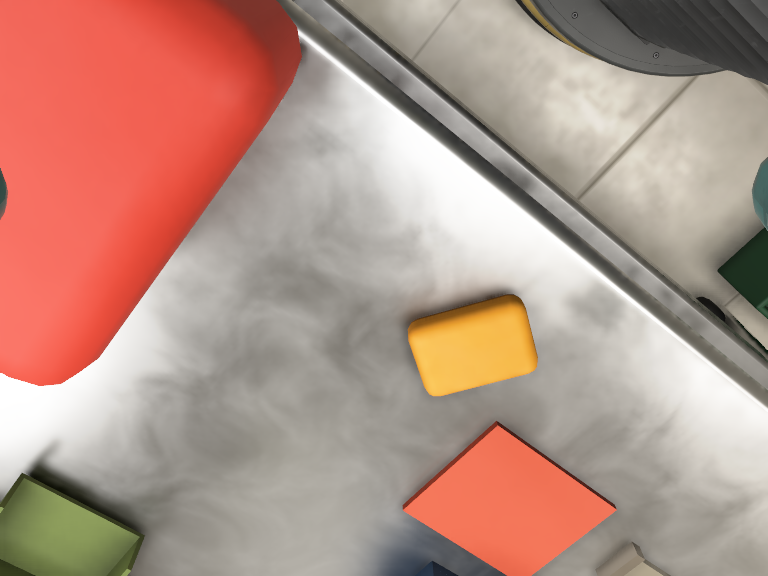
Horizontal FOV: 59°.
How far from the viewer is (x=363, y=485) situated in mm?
466

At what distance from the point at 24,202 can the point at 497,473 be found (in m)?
0.334

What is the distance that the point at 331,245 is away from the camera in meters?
0.387

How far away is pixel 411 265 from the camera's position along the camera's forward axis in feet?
1.289

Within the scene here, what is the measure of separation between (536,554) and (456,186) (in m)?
0.282

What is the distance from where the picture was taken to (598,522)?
47.6 cm

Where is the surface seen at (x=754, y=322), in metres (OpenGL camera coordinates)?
(0.760, -0.071, -1.402)

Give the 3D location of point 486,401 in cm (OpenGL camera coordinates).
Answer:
(6.5, -7.2, -43.6)

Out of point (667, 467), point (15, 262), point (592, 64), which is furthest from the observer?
point (592, 64)

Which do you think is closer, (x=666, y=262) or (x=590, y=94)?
(x=590, y=94)

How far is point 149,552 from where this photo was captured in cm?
49.3

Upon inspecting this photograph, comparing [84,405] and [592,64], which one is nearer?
[84,405]

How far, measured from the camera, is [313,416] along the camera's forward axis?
440 millimetres

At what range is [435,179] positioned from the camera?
1.214 feet

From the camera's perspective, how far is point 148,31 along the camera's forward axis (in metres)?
0.215

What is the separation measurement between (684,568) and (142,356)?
0.414 m

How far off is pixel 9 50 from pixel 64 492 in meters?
0.346

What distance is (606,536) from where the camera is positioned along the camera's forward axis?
0.489m

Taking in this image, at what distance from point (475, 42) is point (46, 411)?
0.947 m

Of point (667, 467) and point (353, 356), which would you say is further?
point (667, 467)

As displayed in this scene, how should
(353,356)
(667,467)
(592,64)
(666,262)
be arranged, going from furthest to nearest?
(666,262) → (592,64) → (667,467) → (353,356)

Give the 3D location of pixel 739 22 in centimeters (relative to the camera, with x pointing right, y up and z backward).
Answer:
(27.8, 20.8, -53.4)

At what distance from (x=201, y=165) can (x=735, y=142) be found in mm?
1236
